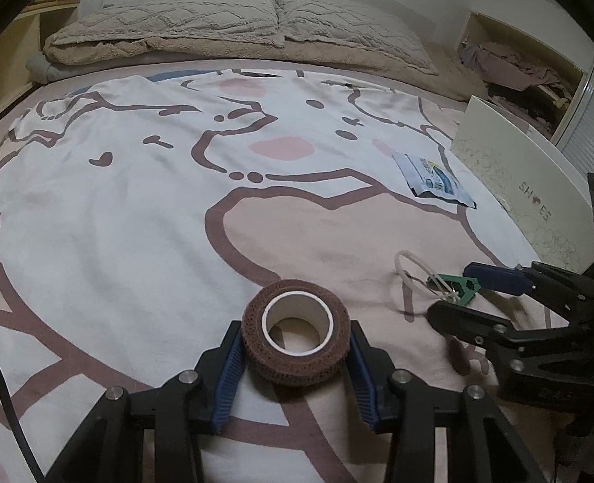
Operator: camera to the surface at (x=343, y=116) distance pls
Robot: The depth of the surface at (x=343, y=116) is 31.5cm.
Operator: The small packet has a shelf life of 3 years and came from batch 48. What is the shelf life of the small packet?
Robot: 3 years
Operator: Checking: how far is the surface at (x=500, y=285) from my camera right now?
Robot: The z-distance from the camera to the surface at (x=500, y=285) is 14.6cm.
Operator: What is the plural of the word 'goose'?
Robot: Geese
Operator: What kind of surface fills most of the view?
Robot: It looks like a bed covered with a patterned sheet.
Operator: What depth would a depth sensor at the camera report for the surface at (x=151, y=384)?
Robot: The surface at (x=151, y=384) has a depth from the camera of 8.4cm.
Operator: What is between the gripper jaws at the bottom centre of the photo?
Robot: A brown roll that looks like tape, with a white core, is between the jaws.
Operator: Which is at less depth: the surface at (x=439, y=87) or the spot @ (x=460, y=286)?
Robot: For the surface at (x=439, y=87) versus the spot @ (x=460, y=286), closer to the camera is the spot @ (x=460, y=286).
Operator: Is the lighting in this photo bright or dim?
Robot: Fairly dim
